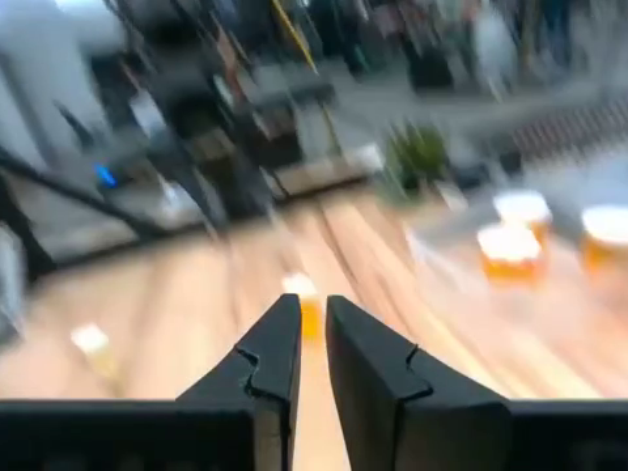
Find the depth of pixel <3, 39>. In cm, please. 321.6cm.
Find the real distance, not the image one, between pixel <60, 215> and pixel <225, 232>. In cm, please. 31.7cm.
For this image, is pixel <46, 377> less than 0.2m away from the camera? No.
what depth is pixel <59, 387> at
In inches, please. 17.0in.
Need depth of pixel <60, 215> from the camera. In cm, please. 74.2cm.
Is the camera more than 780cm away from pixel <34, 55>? No.
